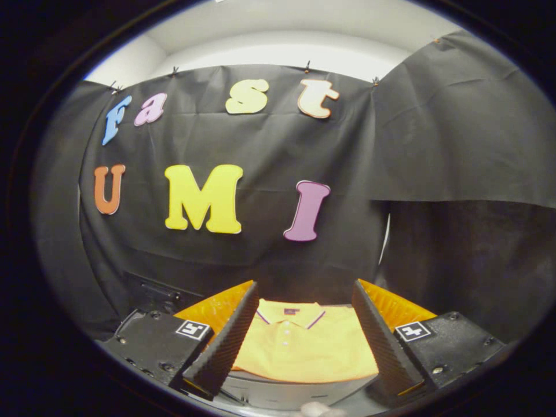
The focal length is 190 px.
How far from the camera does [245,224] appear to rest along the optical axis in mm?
751

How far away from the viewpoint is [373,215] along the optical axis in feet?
2.299

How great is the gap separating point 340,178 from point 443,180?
45.0cm

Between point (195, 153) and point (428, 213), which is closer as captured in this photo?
point (428, 213)

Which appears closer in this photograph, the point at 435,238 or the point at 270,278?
the point at 435,238

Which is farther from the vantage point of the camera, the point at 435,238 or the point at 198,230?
the point at 198,230

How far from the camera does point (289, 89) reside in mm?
722

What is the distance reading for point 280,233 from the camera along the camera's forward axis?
2.494 feet

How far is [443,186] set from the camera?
0.336 meters

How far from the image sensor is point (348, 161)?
2.450 feet

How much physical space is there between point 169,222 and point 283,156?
595 millimetres

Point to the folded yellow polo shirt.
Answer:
(305,350)

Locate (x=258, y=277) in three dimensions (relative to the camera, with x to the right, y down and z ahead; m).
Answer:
(-0.095, 0.342, 0.769)

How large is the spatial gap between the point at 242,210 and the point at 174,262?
45.2 cm

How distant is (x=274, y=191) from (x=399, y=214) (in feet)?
1.664

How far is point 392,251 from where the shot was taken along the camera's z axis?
634mm

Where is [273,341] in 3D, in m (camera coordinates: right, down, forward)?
(-0.025, 0.289, 0.266)

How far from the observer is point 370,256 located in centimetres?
69.6
